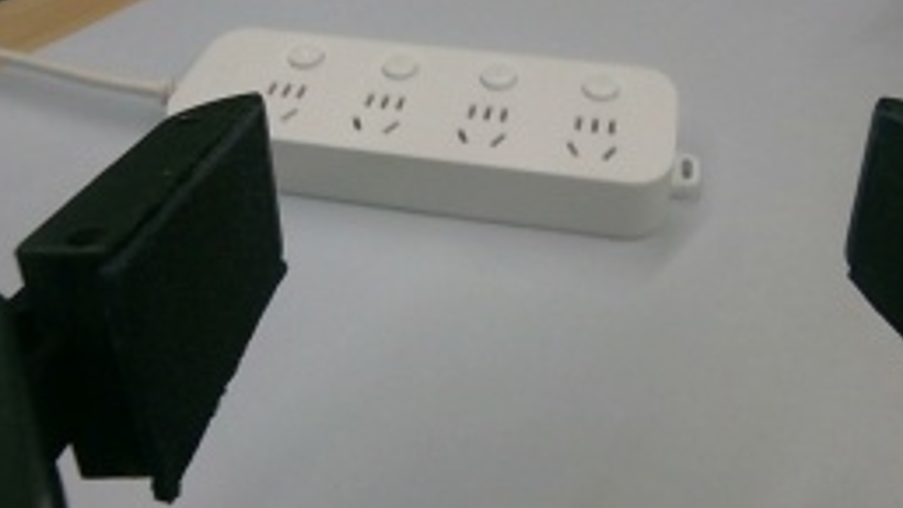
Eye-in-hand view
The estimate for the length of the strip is 217 millimeters.
